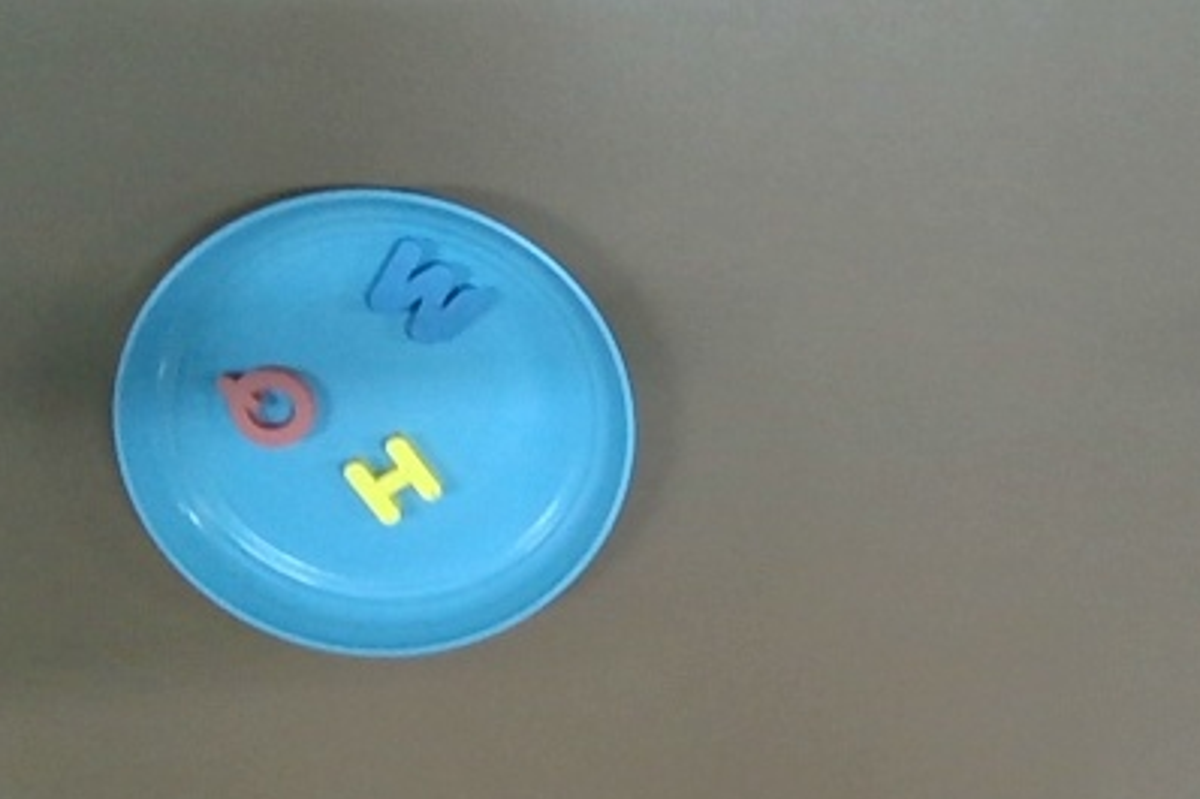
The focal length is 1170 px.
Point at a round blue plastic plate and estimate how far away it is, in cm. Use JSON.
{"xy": [441, 345], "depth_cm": 47.0}
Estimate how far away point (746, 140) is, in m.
0.469
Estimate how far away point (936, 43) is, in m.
0.470
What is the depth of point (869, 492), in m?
0.540
